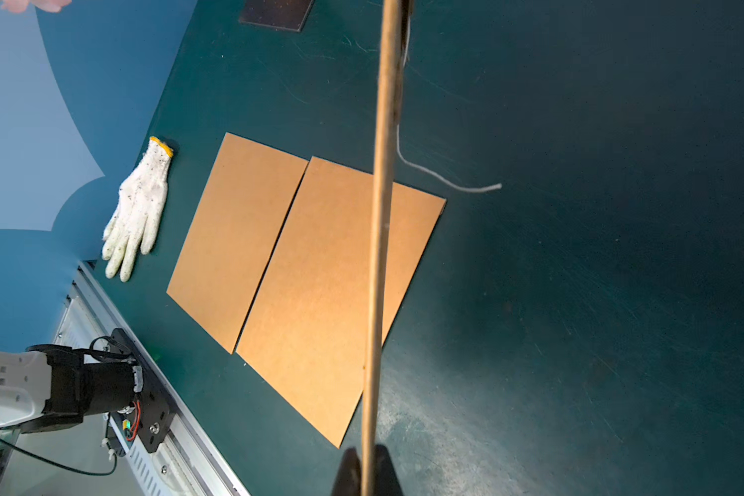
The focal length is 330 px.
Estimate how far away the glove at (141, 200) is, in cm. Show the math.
Physical span: about 21.8 cm
Edges: (117, 270), (162, 142)
Span in the image = sqrt((162 - 117)^2 + (270 - 142)^2) = 136 px
Depth = focal length * physical span / span in the image = 330 * 21.8 / 136 = 52.9 cm
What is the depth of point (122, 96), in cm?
59.5
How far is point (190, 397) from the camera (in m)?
0.437
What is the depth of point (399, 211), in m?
0.321
